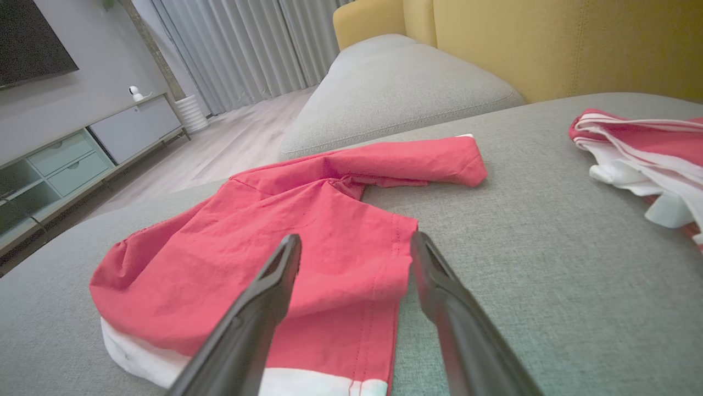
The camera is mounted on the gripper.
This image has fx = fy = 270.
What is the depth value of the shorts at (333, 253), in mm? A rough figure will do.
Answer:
188 millimeters.
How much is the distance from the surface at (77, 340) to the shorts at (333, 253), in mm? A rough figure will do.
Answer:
238 millimeters.
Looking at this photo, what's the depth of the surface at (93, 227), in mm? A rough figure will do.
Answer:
441 millimeters.
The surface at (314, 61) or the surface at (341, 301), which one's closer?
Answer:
The surface at (341, 301).
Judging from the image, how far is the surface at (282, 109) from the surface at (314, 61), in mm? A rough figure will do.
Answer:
997 millimeters.
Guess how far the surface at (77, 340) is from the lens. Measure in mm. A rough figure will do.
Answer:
220 millimeters.
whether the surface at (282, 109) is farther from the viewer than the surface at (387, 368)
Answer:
Yes.
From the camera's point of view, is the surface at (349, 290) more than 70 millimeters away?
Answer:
Yes.
